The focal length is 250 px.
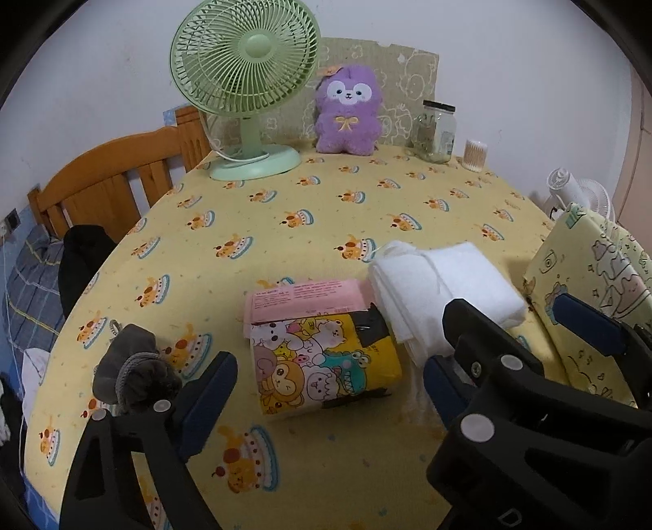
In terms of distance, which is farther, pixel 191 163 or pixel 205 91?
pixel 191 163

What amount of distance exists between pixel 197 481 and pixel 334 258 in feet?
0.638

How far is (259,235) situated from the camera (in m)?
0.241

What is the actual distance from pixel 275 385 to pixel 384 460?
0.068 metres

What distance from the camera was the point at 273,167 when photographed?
1.224 feet

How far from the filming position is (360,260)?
0.706 ft

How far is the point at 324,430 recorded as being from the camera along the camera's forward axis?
11.6 cm

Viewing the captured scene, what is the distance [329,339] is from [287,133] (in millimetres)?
564

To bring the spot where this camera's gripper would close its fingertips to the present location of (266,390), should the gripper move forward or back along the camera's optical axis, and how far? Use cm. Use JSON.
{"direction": "back", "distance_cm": 2.3}

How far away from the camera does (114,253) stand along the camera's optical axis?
0.225 metres

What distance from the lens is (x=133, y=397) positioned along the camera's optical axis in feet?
0.284

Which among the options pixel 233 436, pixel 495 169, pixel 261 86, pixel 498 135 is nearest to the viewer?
pixel 233 436

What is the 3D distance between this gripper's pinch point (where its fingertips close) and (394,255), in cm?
6.9

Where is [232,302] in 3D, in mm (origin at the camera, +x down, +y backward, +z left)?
(13, -179, 73)

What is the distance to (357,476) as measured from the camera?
0.097 m

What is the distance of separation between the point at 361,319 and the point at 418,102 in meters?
0.603

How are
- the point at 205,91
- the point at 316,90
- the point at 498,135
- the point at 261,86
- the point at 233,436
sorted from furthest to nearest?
the point at 498,135, the point at 316,90, the point at 261,86, the point at 205,91, the point at 233,436

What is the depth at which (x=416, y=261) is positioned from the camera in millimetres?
141

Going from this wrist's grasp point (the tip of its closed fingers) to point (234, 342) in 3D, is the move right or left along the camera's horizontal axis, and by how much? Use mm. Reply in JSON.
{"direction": "left", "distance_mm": 62}

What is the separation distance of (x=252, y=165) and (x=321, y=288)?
295 mm

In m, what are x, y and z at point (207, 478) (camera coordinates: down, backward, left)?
(0.100, -0.089, 0.063)

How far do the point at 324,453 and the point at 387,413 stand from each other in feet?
0.133

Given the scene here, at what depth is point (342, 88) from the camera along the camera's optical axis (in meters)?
0.393

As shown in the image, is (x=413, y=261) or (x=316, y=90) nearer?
(x=413, y=261)

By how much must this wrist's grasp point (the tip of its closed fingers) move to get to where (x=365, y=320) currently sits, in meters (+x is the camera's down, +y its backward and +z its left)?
(-0.015, -0.007, -0.021)

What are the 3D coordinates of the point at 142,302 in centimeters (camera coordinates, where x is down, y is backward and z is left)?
(1.5, -17.4, 16.2)

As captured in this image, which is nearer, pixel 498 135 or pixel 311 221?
pixel 311 221
